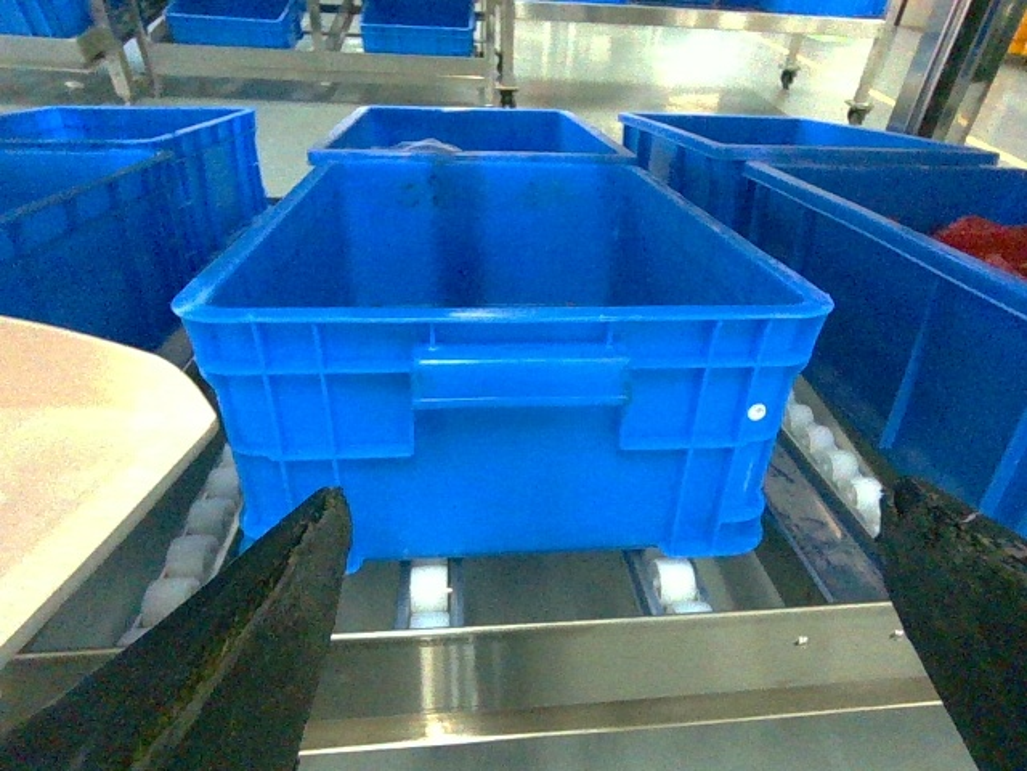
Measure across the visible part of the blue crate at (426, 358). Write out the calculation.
True span ≈ 30.1 cm
Edge pixels: (202, 367), (813, 345)
Span in pixels = √((813 − 202)² + (367 − 345)²) = 611 px
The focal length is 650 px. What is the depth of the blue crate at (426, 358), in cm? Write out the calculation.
Distance from the camera = focal length × true span / span in pixels = 650 × 30.1 / 611 = 32.0 cm
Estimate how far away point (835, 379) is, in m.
0.576
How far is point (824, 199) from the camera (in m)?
0.562
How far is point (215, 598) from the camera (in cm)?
7.3
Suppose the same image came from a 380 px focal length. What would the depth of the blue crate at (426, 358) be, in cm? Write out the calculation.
Distance from the camera = focal length × true span / span in pixels = 380 × 30.1 / 611 = 18.7 cm
